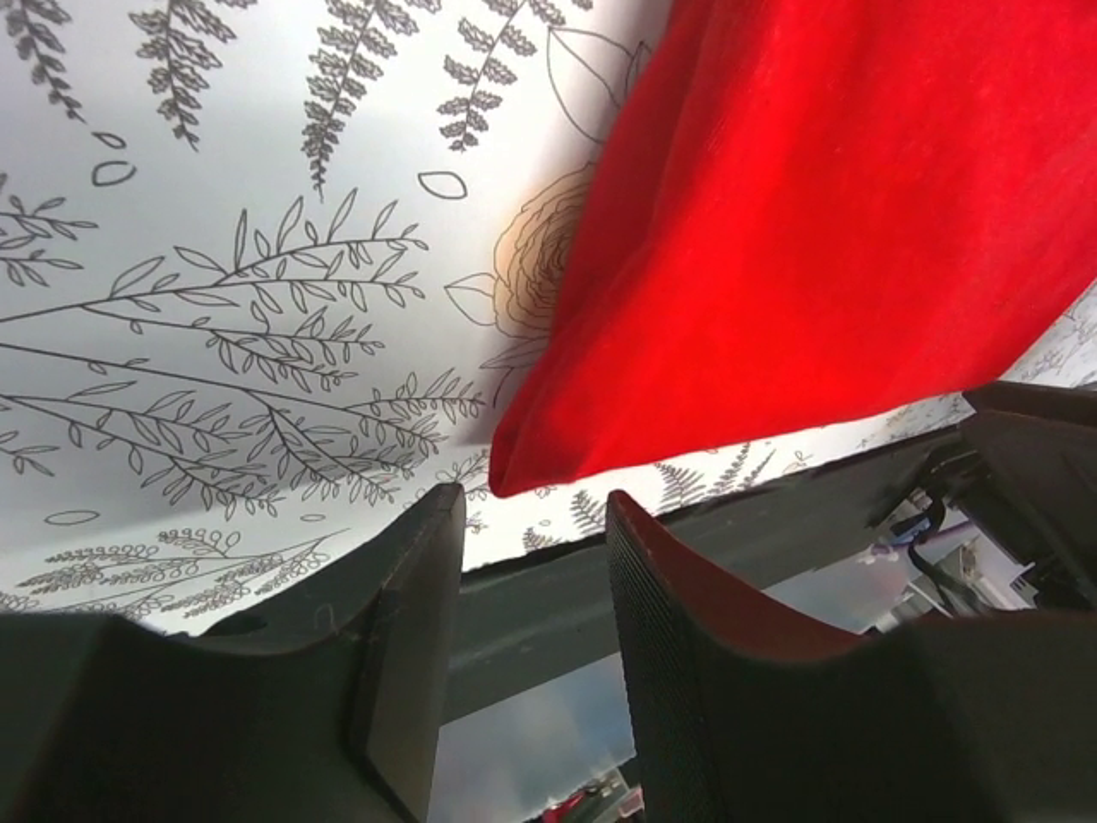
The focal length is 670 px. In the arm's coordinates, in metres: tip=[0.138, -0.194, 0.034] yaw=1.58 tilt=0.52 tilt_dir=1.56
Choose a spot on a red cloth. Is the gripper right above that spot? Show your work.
Red cloth: at (840, 218)
Spot straight below the gripper: (516, 480)
Error right in the image ≈ 0.076 m
Error up in the image ≈ 0.045 m
Image right, in the arm's axes = (cos(yaw), sin(yaw)) = (cos(1.58), sin(1.58)) = (-0.009, 1.000)
Image up, in the arm's axes = (-sin(yaw), cos(yaw)) = (-1.000, -0.009)
Move = error right · image right + error up · image up = 0.076 · (-0.009, 1.000) + 0.045 · (-1.000, -0.009) = (-0.046, 0.076) m
Goal = tip + move = (0.138, -0.194) + (-0.046, 0.076) = (0.092, -0.118) m
Length of the move = √((-0.046)² + 0.076²) = 0.089 m
Lined up (within 0.02 m)? 0.089 ≥ 0.02, so no
